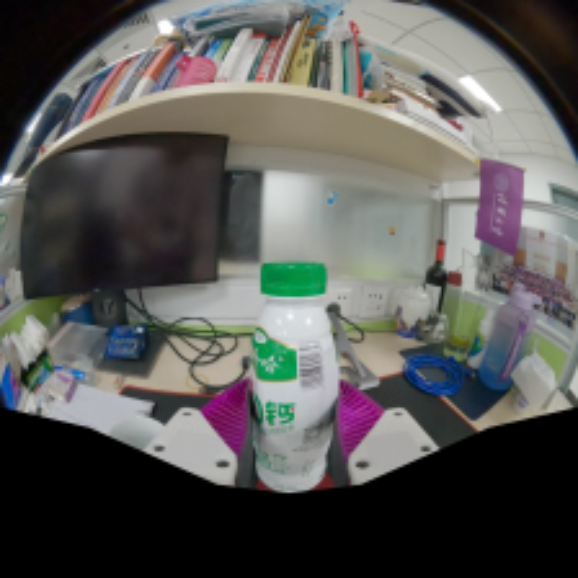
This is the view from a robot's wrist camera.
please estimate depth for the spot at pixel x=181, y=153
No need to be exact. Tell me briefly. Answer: It's 353 millimeters away.
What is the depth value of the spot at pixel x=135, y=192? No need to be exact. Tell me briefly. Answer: It's 330 millimeters away.
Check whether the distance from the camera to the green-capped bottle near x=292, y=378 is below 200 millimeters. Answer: Yes.
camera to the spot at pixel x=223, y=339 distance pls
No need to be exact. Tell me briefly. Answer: It's 533 millimeters away.
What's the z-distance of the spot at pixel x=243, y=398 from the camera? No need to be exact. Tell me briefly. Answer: Somewhere near 110 millimeters.
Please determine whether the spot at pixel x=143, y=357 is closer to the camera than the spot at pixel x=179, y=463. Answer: No.
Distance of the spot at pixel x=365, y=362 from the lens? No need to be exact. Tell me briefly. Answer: Estimated at 462 millimeters.
